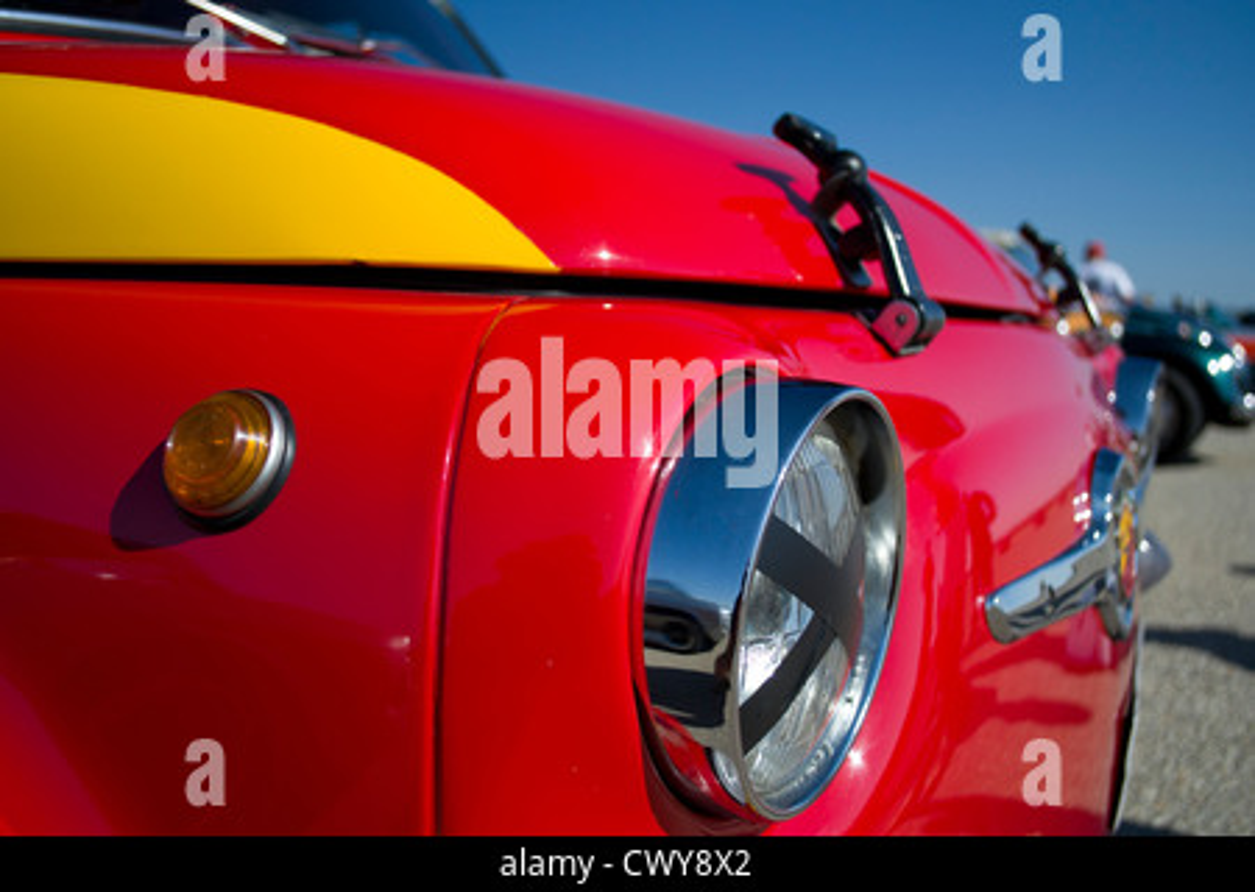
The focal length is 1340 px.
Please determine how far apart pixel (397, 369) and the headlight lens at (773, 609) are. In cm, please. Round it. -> Best guess: 17cm.
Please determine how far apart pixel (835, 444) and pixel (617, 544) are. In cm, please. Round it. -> Best guess: 13cm.
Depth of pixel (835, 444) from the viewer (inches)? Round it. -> The camera is 22in from pixel (835, 444).
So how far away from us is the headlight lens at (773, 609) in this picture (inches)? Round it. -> It's about 21in away.
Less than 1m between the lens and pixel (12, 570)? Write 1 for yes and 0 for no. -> 1
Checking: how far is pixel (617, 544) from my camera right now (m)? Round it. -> Looks like 0.47m.
